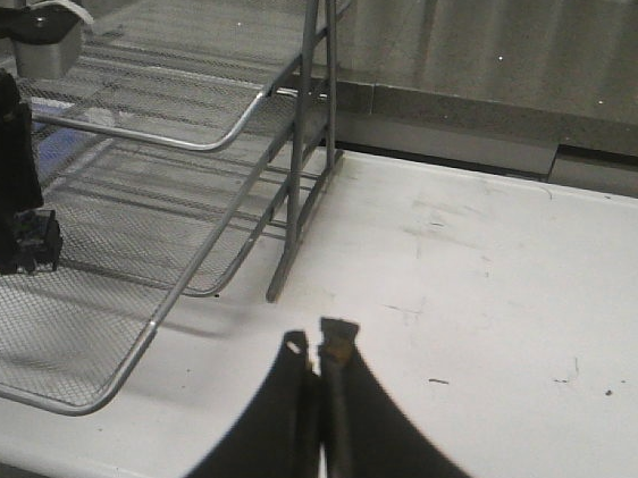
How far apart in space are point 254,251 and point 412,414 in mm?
219

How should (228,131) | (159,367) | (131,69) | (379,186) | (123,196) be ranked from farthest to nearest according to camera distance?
1. (379,186)
2. (123,196)
3. (131,69)
4. (159,367)
5. (228,131)

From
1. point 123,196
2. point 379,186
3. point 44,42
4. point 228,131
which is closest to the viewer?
point 44,42

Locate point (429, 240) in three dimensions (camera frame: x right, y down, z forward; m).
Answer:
(0.114, 0.001, 0.577)

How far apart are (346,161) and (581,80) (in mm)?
309

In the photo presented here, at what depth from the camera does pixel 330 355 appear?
0.099m

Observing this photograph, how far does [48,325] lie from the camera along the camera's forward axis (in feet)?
1.477

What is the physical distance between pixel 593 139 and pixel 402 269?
0.281m

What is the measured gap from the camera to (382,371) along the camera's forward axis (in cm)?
43.8

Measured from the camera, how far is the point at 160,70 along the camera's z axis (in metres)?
0.485

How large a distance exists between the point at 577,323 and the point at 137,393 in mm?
367

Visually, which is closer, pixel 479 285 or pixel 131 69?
pixel 131 69

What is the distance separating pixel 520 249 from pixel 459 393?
0.207 meters

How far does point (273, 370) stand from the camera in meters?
0.094

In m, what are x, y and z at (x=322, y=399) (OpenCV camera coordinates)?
(0.001, 0.026, 0.092)

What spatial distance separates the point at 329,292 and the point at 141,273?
0.560ft

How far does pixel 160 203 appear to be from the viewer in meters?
0.587

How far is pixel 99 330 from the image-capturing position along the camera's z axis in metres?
0.449

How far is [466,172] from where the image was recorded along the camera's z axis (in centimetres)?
69.1

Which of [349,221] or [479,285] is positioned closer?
[479,285]

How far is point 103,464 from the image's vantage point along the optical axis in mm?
362

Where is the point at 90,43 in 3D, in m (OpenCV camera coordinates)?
(-0.218, -0.186, 0.527)

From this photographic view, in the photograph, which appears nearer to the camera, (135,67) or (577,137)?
(135,67)
